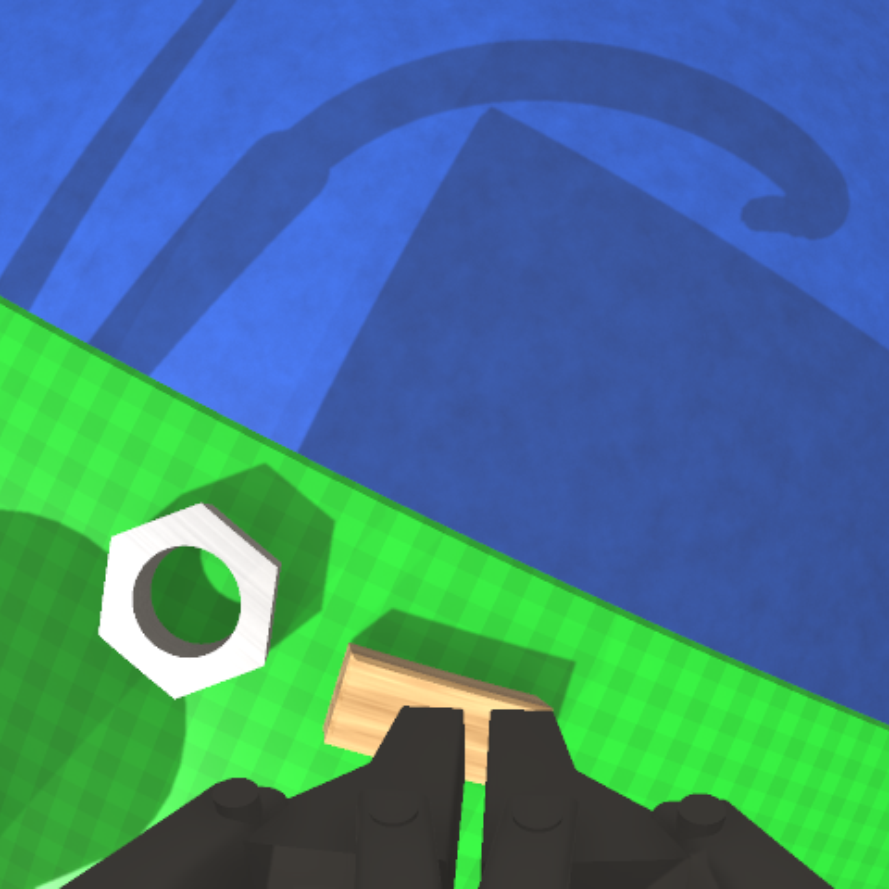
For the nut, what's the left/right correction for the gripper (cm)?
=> Should be 8.0 cm left.
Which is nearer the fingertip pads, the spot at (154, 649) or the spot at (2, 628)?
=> The spot at (154, 649) is nearer.
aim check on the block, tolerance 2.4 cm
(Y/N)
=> N
